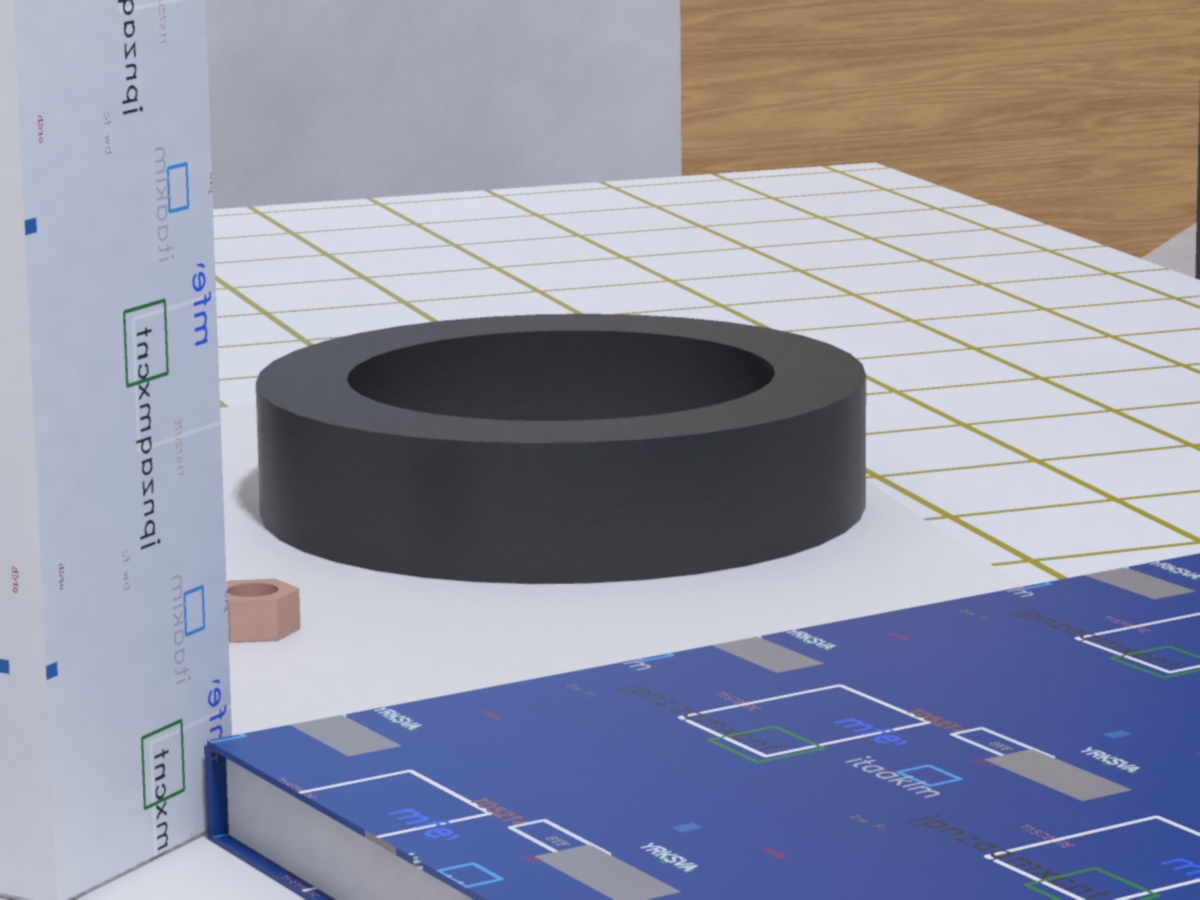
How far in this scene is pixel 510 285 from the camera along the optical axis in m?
0.907

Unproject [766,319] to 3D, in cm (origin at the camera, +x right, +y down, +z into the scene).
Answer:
(3.7, -2.9, 86.4)

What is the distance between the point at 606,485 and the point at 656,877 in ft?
0.606

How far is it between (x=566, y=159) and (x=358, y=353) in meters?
0.541

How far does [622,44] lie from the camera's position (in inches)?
48.80

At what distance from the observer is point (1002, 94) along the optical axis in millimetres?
3619

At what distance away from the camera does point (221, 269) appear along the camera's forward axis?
0.931 metres

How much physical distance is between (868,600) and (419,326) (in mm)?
136

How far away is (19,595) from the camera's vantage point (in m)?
0.484

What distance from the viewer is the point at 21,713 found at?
48.8 centimetres

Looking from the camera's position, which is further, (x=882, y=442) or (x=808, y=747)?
(x=882, y=442)

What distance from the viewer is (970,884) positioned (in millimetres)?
455

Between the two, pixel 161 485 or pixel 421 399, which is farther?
pixel 421 399

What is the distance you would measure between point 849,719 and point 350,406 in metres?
0.170

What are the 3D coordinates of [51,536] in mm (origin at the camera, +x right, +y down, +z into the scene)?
(-68, 11, 482)

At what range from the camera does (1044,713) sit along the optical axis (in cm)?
52.0

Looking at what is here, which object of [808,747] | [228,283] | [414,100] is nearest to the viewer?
[808,747]

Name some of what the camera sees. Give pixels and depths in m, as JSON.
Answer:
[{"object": "nut", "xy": [262, 610], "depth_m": 0.608}]
